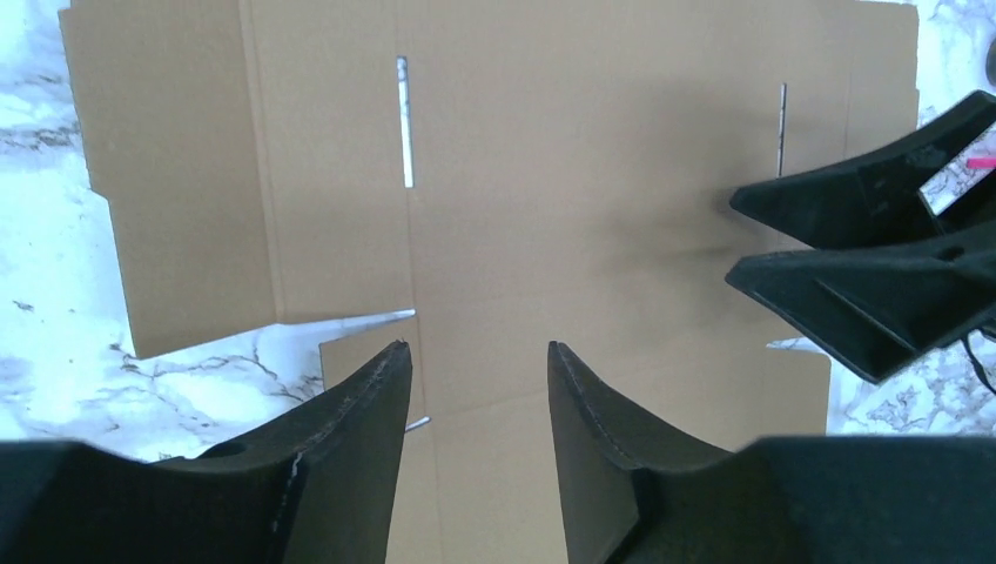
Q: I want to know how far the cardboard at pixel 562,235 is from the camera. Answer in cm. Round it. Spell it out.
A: Twenty-eight centimetres.
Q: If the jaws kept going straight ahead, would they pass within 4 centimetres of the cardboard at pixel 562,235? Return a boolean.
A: False
